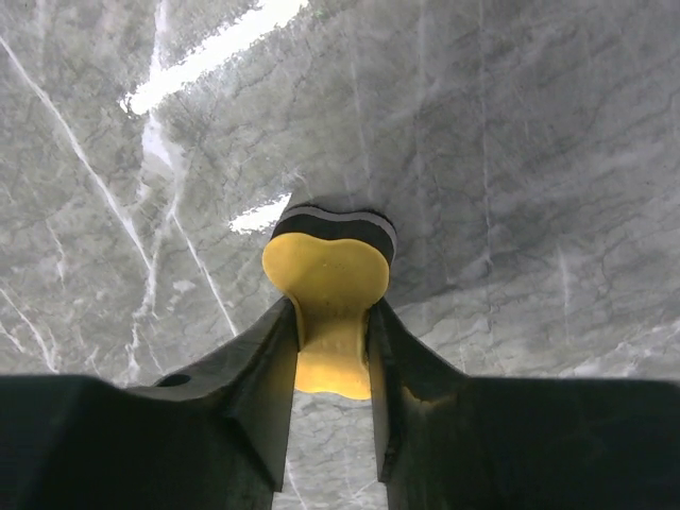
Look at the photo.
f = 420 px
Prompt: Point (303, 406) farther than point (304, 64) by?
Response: It's 0.093 m deeper.

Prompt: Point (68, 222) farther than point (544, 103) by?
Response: It's 0.044 m deeper.

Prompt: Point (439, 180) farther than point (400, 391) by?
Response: It's 0.050 m deeper.

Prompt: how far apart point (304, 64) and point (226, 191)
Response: Estimated: 0.047 m.

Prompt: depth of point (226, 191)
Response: Depth: 0.130 m.

